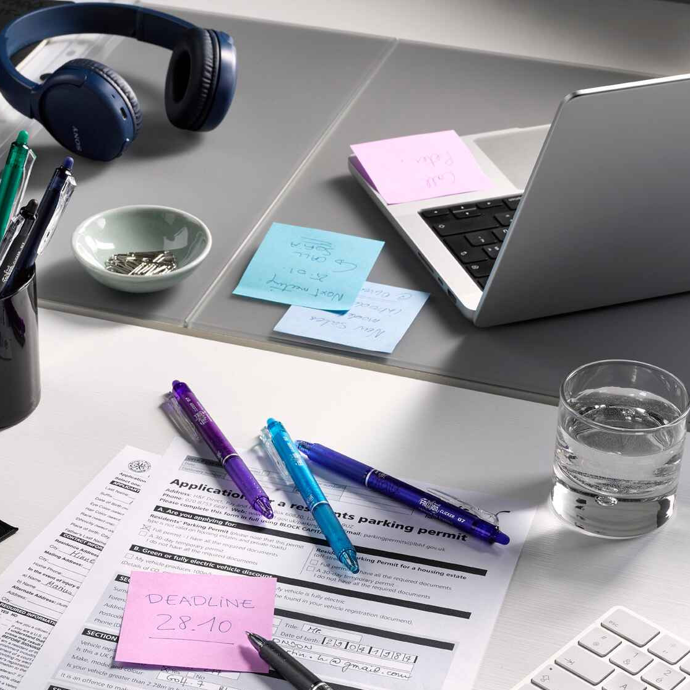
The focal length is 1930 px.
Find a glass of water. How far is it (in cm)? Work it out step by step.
Position in the image: (618, 447)
Edges: (606, 536), (632, 361)
Size in the image = sqrt((632 - 606)^2 + (536 - 361)^2) = 177 px
Physical size: about 9.1 cm
Depth = focal length * physical size / size in the image = 1930 * 9.1 / 177 = 99.2 cm
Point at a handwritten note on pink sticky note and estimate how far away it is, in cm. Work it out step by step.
Position in the image: (195, 622)
Edges: (120, 627), (273, 615)
Size in the image = sqrt((273 - 120)^2 + (627 - 615)^2) = 153 px
Physical size: about 7.4 cm
Depth = focal length * physical size / size in the image = 1930 * 7.4 / 153 = 93.3 cm
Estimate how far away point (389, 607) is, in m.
0.948
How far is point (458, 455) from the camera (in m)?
1.049
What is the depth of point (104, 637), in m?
0.934
